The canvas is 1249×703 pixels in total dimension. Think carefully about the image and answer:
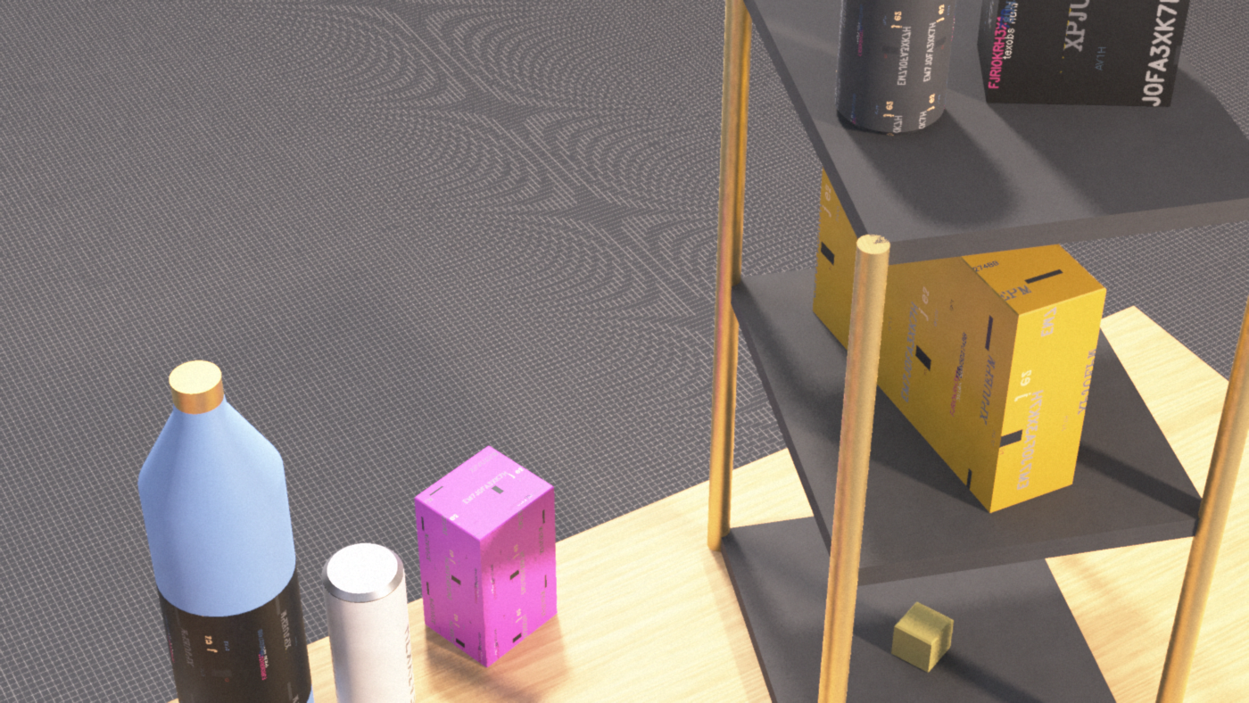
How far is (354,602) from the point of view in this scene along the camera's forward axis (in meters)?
1.400

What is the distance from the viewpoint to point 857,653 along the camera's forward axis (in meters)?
1.521

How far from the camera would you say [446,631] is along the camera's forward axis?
1544 millimetres

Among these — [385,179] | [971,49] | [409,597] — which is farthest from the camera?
[385,179]

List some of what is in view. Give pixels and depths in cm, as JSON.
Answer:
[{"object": "can", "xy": [368, 625], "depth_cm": 141.3}, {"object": "cube", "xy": [922, 636], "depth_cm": 149.3}]

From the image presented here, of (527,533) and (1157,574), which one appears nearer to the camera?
(527,533)

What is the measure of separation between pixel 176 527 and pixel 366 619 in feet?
0.515

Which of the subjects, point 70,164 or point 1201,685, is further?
point 70,164

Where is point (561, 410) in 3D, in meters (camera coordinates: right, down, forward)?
(-0.088, 0.083, 3.087)

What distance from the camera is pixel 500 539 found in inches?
57.86

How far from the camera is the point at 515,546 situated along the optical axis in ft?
4.880

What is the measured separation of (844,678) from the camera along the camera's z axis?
1.305 meters

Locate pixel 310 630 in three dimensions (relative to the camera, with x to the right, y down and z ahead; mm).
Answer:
(-394, 351, 2761)

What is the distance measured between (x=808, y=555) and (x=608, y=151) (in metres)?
2.055

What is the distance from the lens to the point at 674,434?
3.050m

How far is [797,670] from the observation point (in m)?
1.509

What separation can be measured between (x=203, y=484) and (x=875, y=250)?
0.443 meters

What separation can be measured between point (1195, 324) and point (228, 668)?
85.24 inches
